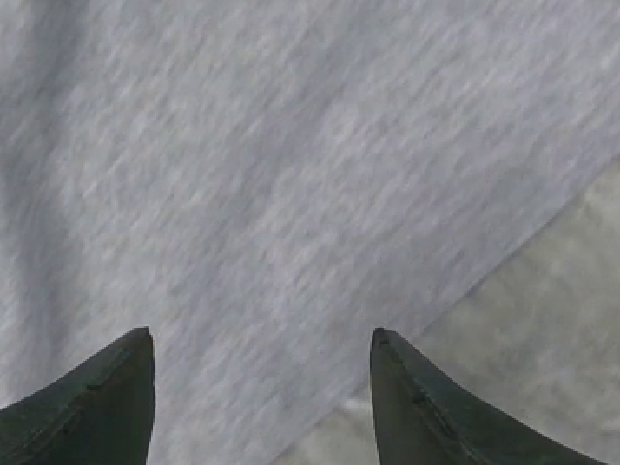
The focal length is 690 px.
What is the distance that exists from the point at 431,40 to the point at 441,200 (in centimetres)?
4.7

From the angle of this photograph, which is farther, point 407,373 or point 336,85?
point 336,85

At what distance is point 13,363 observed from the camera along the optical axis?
0.22 m

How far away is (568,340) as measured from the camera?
0.22 meters

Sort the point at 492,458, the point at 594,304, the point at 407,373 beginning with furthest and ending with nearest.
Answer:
the point at 594,304 → the point at 407,373 → the point at 492,458

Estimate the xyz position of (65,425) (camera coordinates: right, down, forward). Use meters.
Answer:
(-0.033, 0.026, 0.090)

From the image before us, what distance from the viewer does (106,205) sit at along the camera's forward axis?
0.689 feet

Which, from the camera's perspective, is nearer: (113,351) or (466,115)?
(113,351)

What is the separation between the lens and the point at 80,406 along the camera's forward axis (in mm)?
96

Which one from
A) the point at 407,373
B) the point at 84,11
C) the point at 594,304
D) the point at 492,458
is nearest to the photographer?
the point at 492,458

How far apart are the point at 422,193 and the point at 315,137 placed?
0.04 metres

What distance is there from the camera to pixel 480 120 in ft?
0.67

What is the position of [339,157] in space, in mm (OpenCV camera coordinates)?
(9, -22, 206)

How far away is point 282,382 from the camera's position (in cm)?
22.7

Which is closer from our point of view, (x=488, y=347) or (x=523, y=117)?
(x=523, y=117)

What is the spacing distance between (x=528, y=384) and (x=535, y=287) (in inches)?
1.37

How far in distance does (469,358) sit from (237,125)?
4.20 inches

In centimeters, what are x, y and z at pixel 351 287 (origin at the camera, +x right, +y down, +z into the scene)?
(1.3, 1.7, 21.8)

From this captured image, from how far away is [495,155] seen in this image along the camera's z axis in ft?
0.68

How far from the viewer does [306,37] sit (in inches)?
7.71

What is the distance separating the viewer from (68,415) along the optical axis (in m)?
0.09

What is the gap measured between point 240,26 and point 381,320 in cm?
10.0
